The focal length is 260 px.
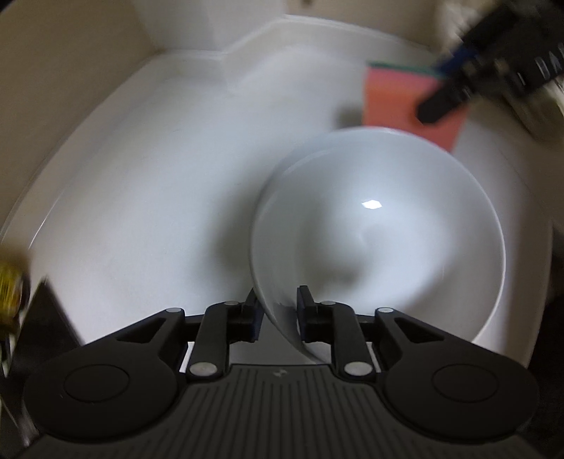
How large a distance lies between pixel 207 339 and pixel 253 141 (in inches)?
9.90

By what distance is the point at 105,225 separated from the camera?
264mm

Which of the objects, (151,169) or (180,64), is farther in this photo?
(180,64)

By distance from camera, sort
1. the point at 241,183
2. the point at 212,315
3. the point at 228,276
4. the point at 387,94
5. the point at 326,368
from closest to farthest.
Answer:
the point at 326,368 < the point at 212,315 < the point at 387,94 < the point at 228,276 < the point at 241,183

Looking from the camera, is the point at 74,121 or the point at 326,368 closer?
the point at 326,368

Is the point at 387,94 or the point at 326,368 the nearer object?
the point at 326,368

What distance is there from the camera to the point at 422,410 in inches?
1.67

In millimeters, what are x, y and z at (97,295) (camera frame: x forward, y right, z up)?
(228, -199, -66)

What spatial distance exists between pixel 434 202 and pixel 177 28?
0.429 metres

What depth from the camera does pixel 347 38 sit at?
311 mm

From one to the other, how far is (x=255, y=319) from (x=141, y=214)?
0.224 meters

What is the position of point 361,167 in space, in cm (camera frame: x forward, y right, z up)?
(17.3, 5.4, 4.6)

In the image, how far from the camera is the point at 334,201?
18.5 centimetres

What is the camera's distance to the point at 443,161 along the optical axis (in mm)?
151

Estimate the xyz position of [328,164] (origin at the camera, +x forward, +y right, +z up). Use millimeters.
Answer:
(173, 31, 47)

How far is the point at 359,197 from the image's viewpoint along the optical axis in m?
0.185

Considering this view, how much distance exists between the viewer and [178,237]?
24.3 centimetres

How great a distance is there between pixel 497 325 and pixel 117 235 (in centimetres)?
39.9

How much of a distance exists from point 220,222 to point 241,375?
0.649ft

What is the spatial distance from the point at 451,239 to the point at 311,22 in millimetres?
382

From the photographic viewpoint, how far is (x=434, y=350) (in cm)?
6.2

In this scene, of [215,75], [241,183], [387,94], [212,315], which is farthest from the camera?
[215,75]

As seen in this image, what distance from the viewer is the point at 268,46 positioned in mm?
353
